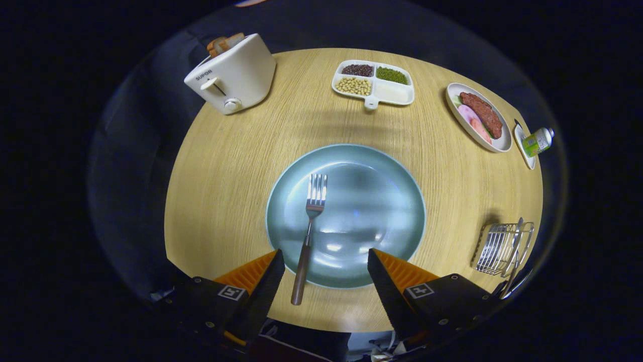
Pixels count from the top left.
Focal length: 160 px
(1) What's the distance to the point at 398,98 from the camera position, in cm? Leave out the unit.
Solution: 23.8
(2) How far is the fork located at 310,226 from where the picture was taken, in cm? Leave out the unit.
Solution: 20.9
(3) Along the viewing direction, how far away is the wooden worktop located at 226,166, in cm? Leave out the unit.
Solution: 26.5
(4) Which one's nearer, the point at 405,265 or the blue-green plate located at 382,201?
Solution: point at 405,265
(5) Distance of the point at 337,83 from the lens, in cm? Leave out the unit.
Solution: 26.1
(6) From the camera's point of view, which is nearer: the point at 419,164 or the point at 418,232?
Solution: point at 418,232
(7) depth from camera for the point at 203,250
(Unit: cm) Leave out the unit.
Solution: 24.1
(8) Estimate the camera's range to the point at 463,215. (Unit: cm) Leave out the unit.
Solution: 18.8
